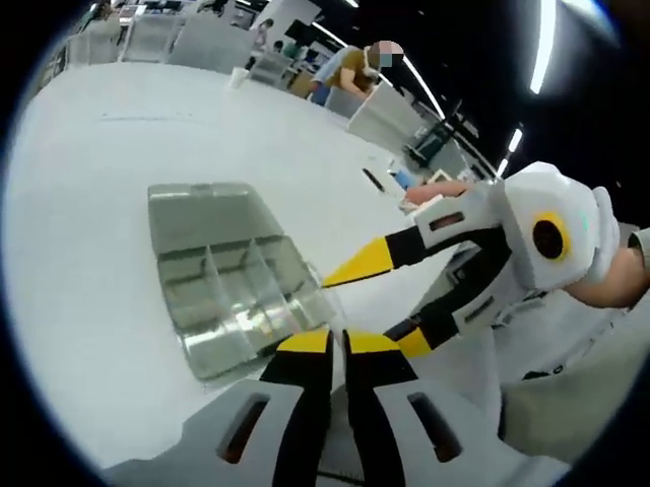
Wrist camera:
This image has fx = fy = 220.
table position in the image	x=274, y=137
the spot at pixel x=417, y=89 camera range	420.3 centimetres
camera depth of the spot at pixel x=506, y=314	167.4 centimetres
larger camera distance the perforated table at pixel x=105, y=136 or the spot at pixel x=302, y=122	can't see any perforated table
